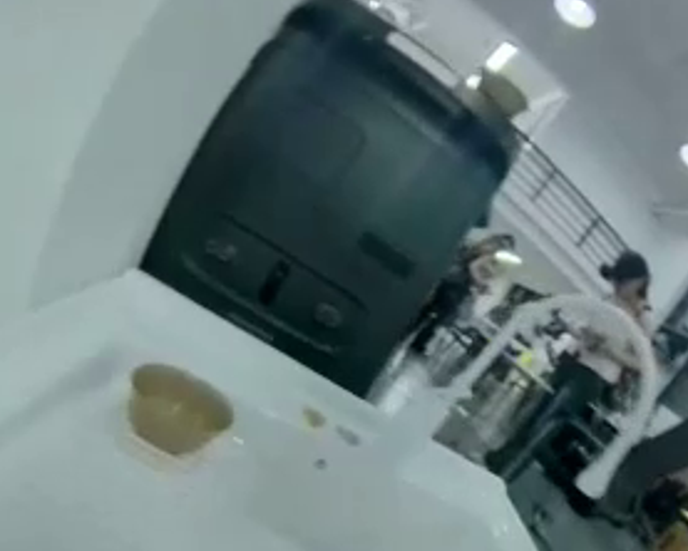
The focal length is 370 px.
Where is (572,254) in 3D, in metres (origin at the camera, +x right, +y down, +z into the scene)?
(3.538, -0.502, 5.443)

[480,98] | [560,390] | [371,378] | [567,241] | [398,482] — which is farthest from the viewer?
[567,241]

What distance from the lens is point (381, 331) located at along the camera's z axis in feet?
2.429

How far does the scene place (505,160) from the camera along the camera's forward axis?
2.240 feet

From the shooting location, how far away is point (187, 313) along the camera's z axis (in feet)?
1.681

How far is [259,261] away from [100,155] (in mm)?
383

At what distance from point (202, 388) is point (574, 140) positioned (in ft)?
20.877

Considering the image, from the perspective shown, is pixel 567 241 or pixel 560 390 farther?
pixel 567 241

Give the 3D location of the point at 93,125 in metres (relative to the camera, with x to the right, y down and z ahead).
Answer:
(-0.216, -0.140, 0.316)

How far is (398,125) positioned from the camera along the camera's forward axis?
683 mm

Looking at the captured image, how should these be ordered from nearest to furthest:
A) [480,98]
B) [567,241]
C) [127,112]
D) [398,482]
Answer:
[127,112] → [398,482] → [480,98] → [567,241]

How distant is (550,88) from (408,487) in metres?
6.043

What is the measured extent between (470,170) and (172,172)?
498mm

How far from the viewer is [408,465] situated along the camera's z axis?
0.489m

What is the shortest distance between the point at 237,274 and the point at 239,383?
29.0cm

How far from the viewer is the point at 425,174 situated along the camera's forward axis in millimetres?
700

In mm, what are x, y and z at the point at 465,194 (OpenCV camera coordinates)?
(223, -159, 711)

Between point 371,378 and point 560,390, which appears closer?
point 371,378

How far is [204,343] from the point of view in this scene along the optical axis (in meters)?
0.489

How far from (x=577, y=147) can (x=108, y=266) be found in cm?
635.7

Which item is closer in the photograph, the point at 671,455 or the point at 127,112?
the point at 127,112

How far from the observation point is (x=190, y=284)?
2.349 ft

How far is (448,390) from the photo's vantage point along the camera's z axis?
0.467 m
